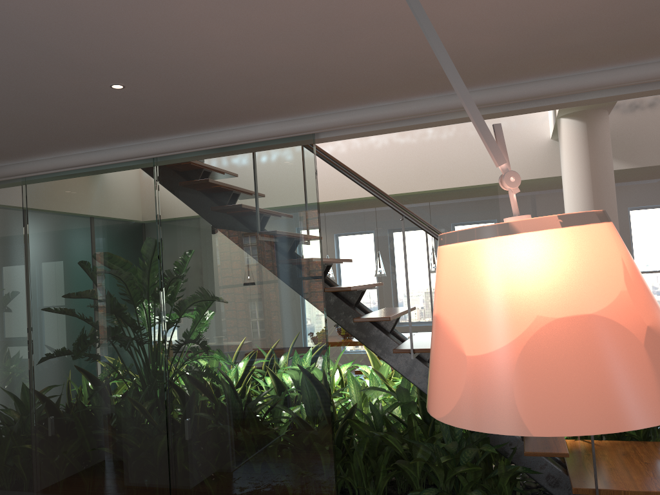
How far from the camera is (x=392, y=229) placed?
5193mm

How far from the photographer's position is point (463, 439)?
3.04m

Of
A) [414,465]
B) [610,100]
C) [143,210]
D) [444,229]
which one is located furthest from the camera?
[444,229]

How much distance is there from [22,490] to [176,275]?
1.65 meters

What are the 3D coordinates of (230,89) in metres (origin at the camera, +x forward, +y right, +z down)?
(2.28, -0.40, -0.63)

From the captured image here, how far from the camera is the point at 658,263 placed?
8695 millimetres

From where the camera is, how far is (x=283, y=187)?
9.37 ft

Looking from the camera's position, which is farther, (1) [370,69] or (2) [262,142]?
(2) [262,142]

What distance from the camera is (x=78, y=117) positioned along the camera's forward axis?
2.52 metres

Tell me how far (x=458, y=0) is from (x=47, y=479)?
3265 mm

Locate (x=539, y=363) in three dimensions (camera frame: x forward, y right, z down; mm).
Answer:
(636, 234, 129)

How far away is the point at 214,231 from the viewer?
2.97 m

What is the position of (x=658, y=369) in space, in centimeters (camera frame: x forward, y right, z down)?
(63, 36, 13)

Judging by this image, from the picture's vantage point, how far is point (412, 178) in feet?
16.4

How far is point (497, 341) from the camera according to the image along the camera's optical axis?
67 centimetres

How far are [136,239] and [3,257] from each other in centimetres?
98

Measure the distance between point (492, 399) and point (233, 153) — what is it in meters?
2.48

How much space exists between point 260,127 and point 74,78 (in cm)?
93

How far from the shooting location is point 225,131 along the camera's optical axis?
2.86 metres

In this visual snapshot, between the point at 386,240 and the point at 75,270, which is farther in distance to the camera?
the point at 386,240

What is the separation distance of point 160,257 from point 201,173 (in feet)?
1.66

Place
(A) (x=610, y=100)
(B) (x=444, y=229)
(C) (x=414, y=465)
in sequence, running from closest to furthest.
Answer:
1. (A) (x=610, y=100)
2. (C) (x=414, y=465)
3. (B) (x=444, y=229)

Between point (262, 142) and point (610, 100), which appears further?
point (262, 142)
